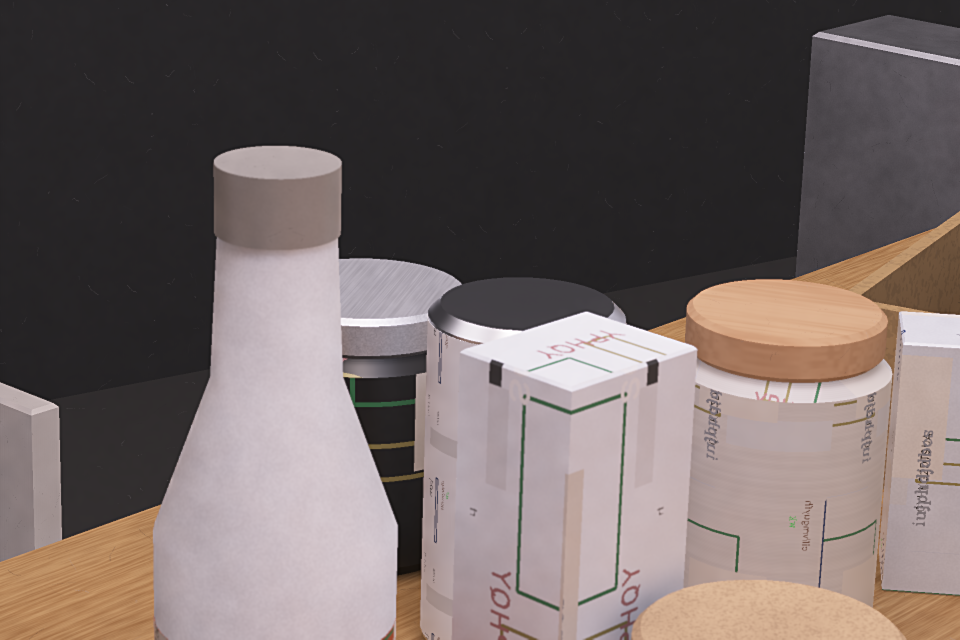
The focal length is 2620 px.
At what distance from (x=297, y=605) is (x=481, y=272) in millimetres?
3001

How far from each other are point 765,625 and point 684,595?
0.080 ft

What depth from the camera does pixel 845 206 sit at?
2295 millimetres

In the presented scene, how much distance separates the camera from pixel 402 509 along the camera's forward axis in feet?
3.088

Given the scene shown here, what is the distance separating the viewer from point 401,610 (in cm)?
92.8

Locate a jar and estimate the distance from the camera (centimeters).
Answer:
[787, 435], 83.6 centimeters

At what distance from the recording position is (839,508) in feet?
2.784

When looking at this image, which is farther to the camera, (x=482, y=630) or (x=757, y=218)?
(x=757, y=218)

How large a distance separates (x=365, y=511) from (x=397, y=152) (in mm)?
2863

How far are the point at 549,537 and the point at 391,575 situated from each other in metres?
0.042

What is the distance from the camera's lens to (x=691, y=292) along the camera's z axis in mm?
3772

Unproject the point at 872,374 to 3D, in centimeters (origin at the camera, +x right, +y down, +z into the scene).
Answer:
(12.7, 1.8, 84.9)

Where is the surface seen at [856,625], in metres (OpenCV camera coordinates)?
(0.091, 0.074, 0.635)

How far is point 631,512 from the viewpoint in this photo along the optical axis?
64.0 centimetres

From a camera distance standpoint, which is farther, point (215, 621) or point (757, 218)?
point (757, 218)

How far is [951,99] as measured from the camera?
2198mm

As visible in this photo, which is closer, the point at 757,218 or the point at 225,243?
the point at 225,243

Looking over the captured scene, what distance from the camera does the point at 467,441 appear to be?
2.101 ft
